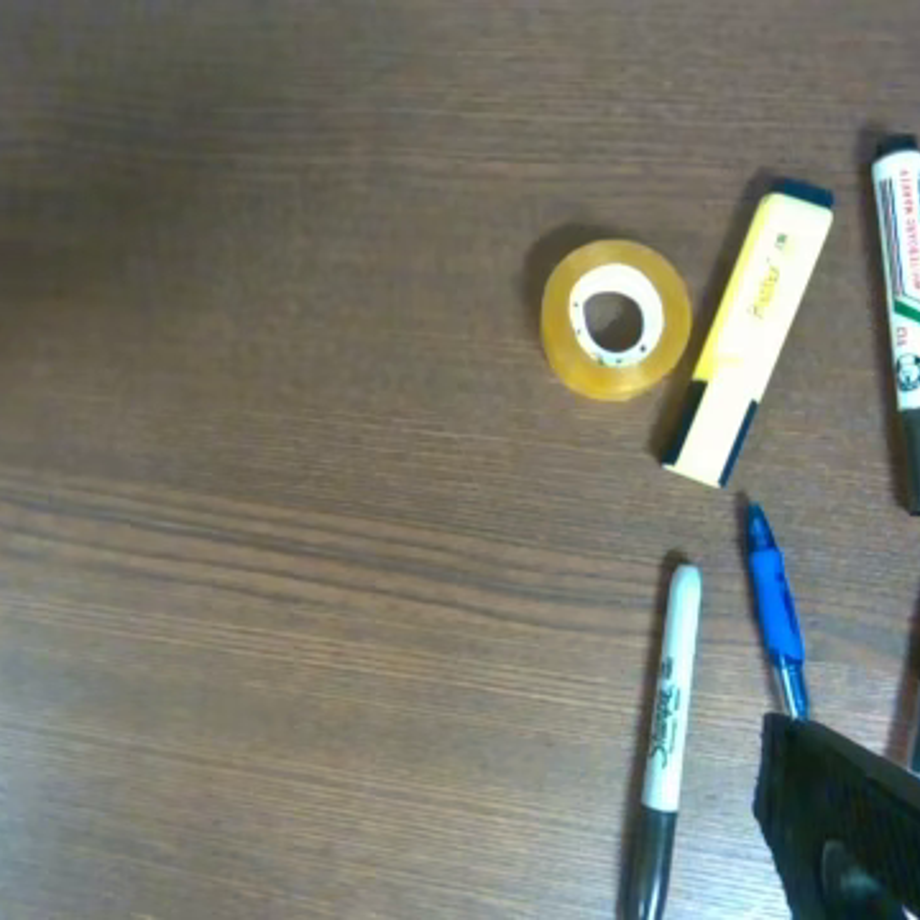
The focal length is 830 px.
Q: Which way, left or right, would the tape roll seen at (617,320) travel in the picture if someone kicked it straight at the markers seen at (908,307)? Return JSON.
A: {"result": "right"}
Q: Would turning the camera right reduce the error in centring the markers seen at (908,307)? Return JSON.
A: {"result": "yes"}
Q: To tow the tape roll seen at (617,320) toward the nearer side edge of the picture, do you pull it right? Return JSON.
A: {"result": "yes"}
